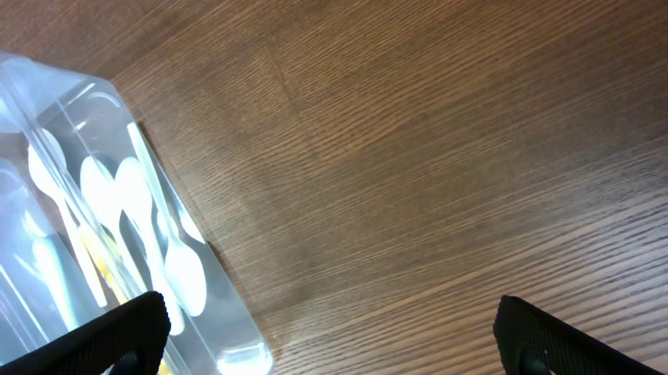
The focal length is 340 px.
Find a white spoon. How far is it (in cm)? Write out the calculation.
Position in the image: (133, 191)
Edge pixels: (122, 162), (183, 324)
Size in pixels = sqrt((183 - 122)**2 + (324 - 162)**2) = 173 px
Real size ~ 15.2 cm
Depth = focal length * real size / size in pixels = 340 * 15.2 / 173 = 29.9 cm
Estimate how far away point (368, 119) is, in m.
0.246
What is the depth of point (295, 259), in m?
0.274
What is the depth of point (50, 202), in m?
0.306
